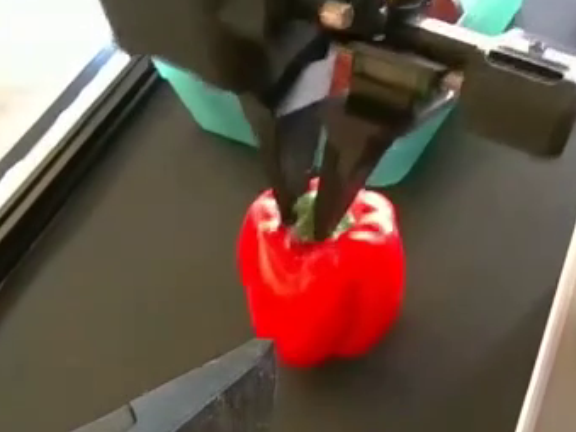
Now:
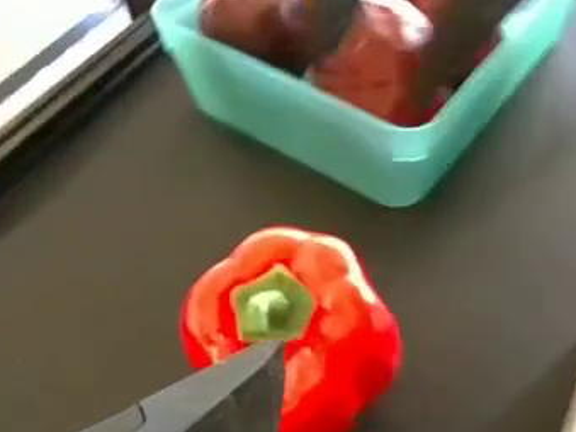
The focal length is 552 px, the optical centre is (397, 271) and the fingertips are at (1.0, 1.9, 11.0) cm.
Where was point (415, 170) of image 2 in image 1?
[397, 155]
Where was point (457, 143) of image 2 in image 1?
[432, 124]
